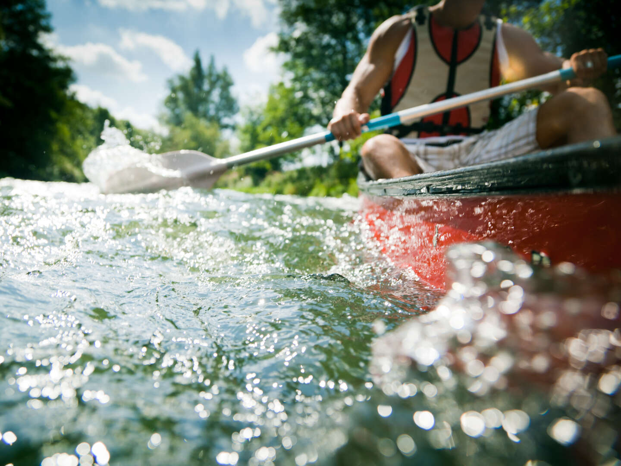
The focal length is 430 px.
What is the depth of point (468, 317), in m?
0.646
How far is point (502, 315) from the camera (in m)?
0.627
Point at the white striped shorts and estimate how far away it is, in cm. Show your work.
Position in the image: (477, 145)
Edges: (413, 158), (535, 133)
Span in the image = √((535 − 413)² + (158 − 133)²) = 125 px
True span ≈ 44.2 cm
Depth = focal length × true span / span in the image = 430 × 44.2 / 125 = 152.0 cm
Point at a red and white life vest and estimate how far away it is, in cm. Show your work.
Position in the image: (443, 74)
Edges: (409, 138), (479, 16)
Span in the image = √((479 − 409)² + (138 − 16)²) = 141 px
True span ≈ 55.1 cm
Depth = focal length × true span / span in the image = 430 × 55.1 / 141 = 168.0 cm
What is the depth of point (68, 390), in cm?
62.6
